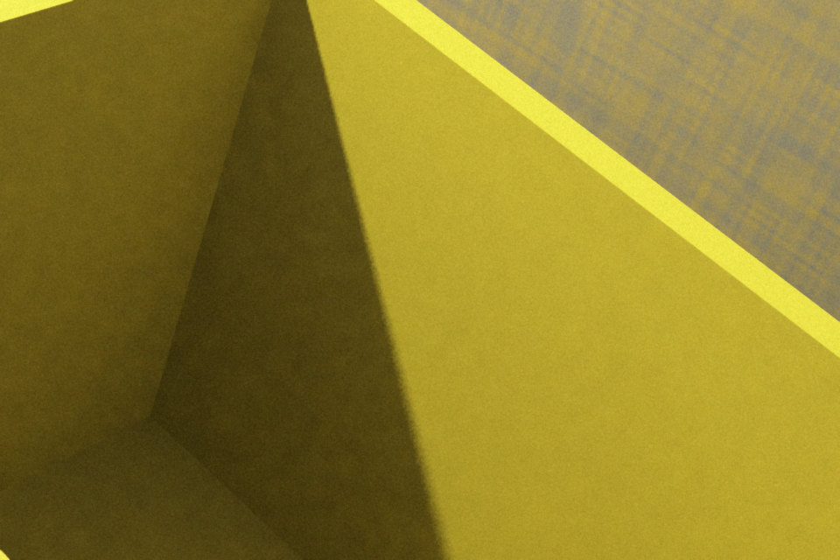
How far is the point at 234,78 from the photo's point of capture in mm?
501

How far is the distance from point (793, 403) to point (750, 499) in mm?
29

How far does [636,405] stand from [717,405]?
23 millimetres

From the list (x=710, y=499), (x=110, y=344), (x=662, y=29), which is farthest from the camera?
(x=662, y=29)

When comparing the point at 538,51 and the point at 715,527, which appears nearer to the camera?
the point at 715,527

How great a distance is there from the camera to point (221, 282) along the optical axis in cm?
54.0

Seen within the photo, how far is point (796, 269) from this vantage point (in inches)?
36.86

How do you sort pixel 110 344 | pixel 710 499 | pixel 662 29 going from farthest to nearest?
1. pixel 662 29
2. pixel 110 344
3. pixel 710 499

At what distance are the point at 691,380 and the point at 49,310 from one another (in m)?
0.167

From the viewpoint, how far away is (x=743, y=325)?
429 mm

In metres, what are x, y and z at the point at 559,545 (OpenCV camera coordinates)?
(0.034, 0.065, 0.489)

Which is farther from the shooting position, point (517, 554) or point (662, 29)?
point (662, 29)

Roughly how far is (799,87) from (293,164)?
1.455 feet

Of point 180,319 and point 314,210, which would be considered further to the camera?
point 180,319

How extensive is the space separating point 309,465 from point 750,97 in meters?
0.434

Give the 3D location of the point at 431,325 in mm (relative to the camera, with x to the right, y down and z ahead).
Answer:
(3, 11, 492)

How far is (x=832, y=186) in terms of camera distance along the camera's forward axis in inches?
35.73

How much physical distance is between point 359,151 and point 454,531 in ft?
0.335

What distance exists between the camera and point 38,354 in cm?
51.4

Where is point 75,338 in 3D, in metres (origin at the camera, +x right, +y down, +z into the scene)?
(-0.091, 0.015, 0.522)

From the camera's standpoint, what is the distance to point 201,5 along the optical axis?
1.543ft

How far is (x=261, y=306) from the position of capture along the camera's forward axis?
1.748 feet

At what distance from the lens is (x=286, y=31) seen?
492 mm
